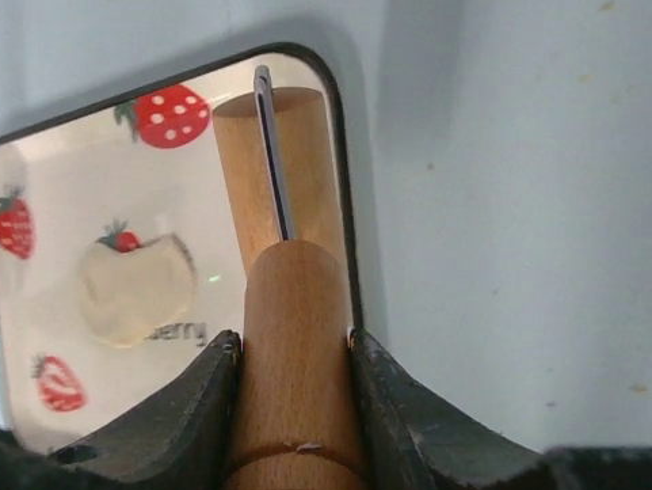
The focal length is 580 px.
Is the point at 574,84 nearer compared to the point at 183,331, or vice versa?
the point at 574,84

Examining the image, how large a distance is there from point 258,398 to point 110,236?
0.348m

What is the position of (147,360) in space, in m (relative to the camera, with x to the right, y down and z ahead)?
(-0.128, 0.082, 0.408)

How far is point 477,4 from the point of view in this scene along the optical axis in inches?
11.04

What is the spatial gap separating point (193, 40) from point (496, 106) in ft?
0.653

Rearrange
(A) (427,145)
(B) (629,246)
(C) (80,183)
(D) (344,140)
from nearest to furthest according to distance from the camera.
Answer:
(B) (629,246), (A) (427,145), (D) (344,140), (C) (80,183)

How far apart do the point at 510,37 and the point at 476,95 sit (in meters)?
0.029

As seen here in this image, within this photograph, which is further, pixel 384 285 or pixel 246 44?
pixel 246 44

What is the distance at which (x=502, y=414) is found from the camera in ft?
0.937

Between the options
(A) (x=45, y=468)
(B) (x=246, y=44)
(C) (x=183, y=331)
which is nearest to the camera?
(A) (x=45, y=468)

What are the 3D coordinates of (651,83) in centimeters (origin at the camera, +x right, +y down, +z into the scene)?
(13.3, -6.6, 24.7)

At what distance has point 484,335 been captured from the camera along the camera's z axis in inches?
11.32

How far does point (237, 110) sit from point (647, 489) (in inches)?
7.38

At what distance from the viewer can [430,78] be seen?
0.964 ft

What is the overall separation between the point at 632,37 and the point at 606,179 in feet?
0.192

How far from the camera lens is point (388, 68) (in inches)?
12.02

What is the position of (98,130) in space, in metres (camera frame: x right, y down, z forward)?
(-0.165, -0.082, 0.417)

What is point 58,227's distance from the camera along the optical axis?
0.452m

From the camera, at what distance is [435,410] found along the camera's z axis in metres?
0.091

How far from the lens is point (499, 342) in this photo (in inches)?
11.18

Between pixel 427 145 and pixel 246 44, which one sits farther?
pixel 246 44

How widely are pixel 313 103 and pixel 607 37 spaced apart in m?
0.140

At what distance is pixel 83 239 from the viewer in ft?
1.434
